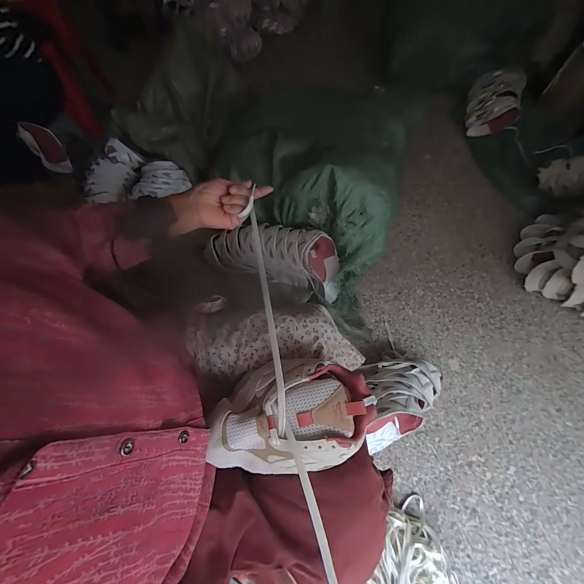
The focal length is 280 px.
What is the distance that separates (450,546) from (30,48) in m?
2.090

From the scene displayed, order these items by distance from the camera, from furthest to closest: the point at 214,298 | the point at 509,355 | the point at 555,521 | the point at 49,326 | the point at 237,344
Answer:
the point at 509,355
the point at 555,521
the point at 214,298
the point at 237,344
the point at 49,326

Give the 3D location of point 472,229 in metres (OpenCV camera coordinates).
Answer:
(0.720, -0.251, 1.124)

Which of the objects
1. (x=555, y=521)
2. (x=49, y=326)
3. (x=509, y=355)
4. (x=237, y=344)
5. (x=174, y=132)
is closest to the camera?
(x=49, y=326)

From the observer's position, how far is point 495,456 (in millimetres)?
754

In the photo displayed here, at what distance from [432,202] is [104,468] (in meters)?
1.326

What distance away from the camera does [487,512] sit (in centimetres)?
69.7

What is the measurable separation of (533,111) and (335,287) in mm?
1512

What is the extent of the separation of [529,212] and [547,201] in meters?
0.066

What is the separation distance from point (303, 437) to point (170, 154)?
49.16 inches

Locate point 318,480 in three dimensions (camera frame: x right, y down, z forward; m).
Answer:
(0.034, 0.243, 0.363)

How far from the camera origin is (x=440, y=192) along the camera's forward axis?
122.4 centimetres

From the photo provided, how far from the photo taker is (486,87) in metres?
1.390

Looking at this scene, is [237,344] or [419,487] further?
[419,487]

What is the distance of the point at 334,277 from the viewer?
37.62 inches

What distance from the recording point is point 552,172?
1.159 m

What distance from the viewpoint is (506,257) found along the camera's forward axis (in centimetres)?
104.8

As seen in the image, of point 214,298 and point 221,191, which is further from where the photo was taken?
point 214,298

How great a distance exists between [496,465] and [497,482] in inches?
1.51

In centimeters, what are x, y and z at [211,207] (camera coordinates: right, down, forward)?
(-12.9, -13.5, 45.3)

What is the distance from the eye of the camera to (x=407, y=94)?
110.8 centimetres

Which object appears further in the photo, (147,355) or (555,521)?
(555,521)

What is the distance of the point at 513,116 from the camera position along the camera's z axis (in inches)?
54.75
